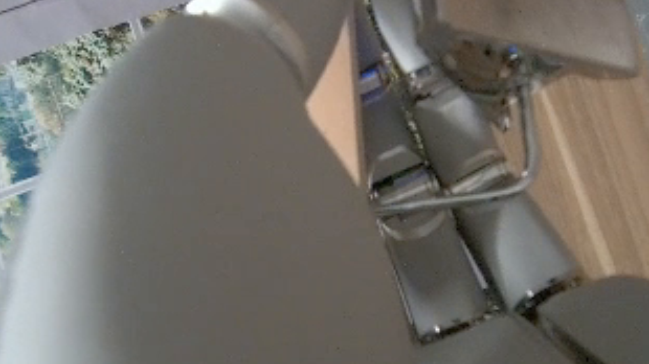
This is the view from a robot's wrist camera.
Which is farther from the spot the photo was taken from, the spot at pixel (36, 5) or the spot at pixel (583, 220)?
A) the spot at pixel (36, 5)
B) the spot at pixel (583, 220)

A) the spot at pixel (36, 5)

Which is farther from the spot the photo was taken from, the spot at pixel (3, 34) or the spot at pixel (564, 226)?
A) the spot at pixel (3, 34)
B) the spot at pixel (564, 226)

A) the spot at pixel (3, 34)

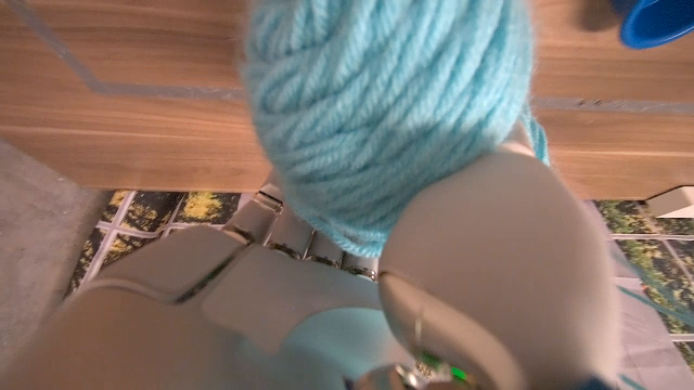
Which is farther from the spot the photo was taken from, the spot at pixel (588, 148) or the spot at pixel (600, 30)?
A) the spot at pixel (600, 30)
B) the spot at pixel (588, 148)

B) the spot at pixel (588, 148)

Which is farther from the spot the photo was taken from, the spot at pixel (190, 101) or the spot at pixel (151, 203)?
A) the spot at pixel (151, 203)
B) the spot at pixel (190, 101)

A) the spot at pixel (151, 203)

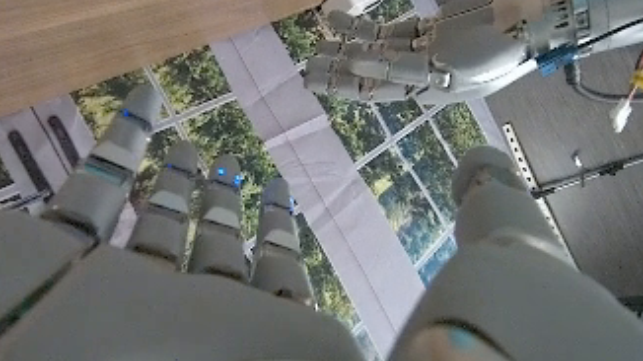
Which is farther from the spot the photo was taken from, the spot at pixel (217, 66) or the spot at pixel (569, 214)?
A) the spot at pixel (217, 66)
B) the spot at pixel (569, 214)

B) the spot at pixel (569, 214)

Which is farther from the spot the photo was taken from, the spot at pixel (624, 166) or the spot at pixel (50, 48)?
A) the spot at pixel (624, 166)
B) the spot at pixel (50, 48)

A) the spot at pixel (624, 166)

